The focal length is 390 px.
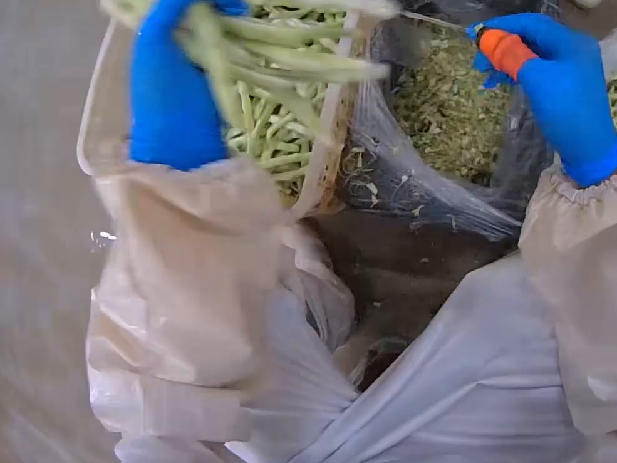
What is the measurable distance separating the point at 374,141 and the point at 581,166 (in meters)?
0.315

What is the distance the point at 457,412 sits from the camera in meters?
0.340

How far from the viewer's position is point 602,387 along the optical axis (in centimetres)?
22.2

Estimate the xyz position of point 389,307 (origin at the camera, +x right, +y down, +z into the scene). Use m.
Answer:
(0.153, 0.148, 0.719)

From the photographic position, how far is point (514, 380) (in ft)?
1.038

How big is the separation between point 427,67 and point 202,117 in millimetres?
489

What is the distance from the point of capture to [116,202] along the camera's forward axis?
0.194 m

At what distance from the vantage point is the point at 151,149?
0.216 meters

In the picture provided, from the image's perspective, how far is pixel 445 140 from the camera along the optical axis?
58.6 centimetres

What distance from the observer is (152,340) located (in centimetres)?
24.1

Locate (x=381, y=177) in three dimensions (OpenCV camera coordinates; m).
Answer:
(0.096, -0.070, 0.493)

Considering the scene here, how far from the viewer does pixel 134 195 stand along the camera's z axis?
19.3cm

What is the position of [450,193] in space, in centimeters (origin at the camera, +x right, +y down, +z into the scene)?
(18.7, -4.9, 48.3)

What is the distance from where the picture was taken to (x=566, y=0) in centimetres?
59.8
